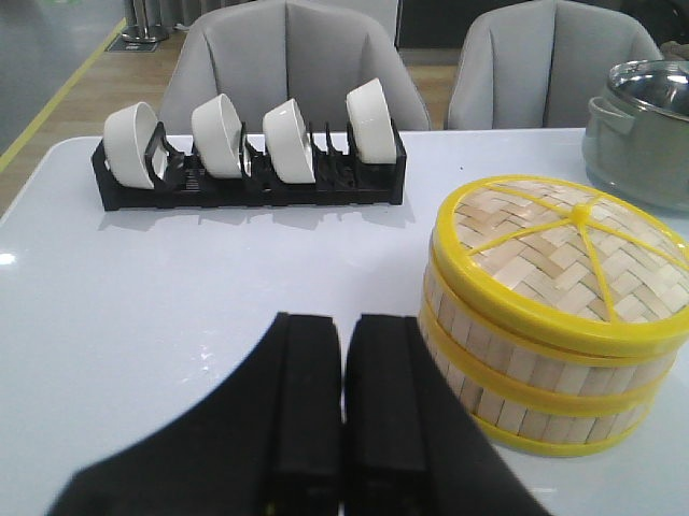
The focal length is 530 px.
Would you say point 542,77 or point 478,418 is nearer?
point 478,418

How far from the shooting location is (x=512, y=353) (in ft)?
1.31

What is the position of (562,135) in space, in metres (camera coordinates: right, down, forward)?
(0.383, -0.174, 0.938)

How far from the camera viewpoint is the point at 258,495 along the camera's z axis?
0.06 m

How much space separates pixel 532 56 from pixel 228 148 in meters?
0.69

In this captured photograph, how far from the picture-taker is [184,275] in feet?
2.00

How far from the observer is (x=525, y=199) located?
475 millimetres

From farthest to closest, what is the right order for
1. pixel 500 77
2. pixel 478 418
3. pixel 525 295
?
pixel 500 77 > pixel 478 418 > pixel 525 295

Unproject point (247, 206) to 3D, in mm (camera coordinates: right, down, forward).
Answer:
(-135, -37, 724)

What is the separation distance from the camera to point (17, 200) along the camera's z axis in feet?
2.34

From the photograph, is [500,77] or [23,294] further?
[500,77]

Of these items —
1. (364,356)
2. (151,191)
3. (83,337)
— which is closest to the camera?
(364,356)

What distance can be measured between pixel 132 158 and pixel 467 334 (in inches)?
18.52

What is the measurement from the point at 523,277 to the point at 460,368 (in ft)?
0.33

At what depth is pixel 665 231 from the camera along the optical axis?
1.561 ft

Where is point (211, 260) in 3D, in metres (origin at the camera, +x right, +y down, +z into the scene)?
(-0.160, 0.032, 0.633)

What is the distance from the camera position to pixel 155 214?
2.304ft

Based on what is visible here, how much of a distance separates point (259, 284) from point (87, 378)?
0.19 meters

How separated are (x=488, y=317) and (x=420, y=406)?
13.00 inches

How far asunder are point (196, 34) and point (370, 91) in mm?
426

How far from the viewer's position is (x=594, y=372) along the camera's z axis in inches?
15.08

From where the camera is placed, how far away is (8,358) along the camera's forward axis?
50.5 centimetres
